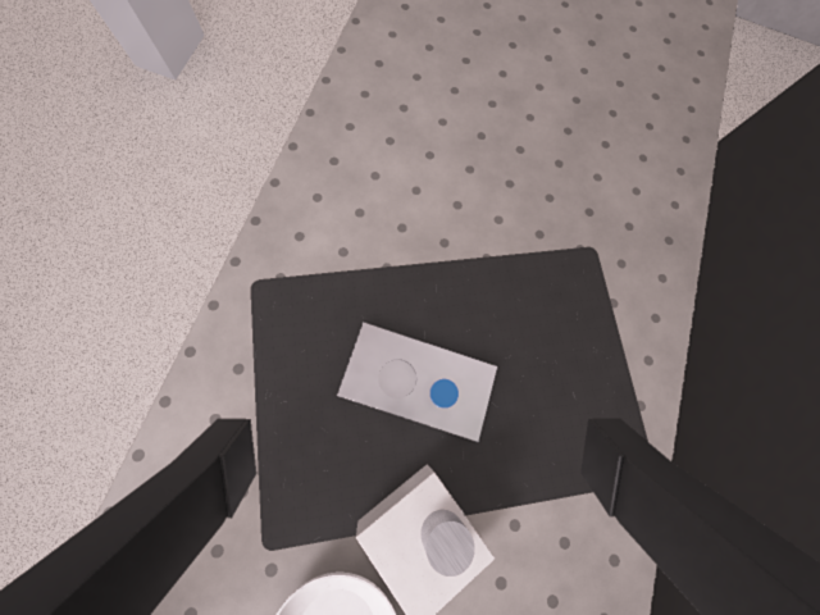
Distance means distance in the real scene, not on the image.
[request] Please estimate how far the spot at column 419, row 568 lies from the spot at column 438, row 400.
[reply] Approximately 14.1 centimetres.
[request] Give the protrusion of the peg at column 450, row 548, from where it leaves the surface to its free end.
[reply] Approximately 3.5 centimetres.
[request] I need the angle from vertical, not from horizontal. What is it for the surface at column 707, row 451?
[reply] Approximately 0°.
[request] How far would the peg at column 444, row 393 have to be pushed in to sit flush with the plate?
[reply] Approximately 0.7 centimetres.
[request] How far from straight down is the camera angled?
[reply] Approximately 15°.
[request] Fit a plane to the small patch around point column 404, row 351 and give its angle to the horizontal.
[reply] Approximately 1°.
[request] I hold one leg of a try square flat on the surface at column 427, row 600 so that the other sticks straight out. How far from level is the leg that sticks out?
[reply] Approximately 90°.
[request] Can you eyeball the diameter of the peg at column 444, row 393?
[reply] Approximately 2.9 centimetres.
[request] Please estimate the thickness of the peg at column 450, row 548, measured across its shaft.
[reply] Approximately 3.8 centimetres.
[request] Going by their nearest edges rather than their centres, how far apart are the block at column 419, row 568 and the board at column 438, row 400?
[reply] Approximately 3.6 centimetres.
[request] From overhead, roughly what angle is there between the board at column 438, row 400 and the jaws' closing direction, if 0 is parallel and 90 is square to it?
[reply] Approximately 18°.
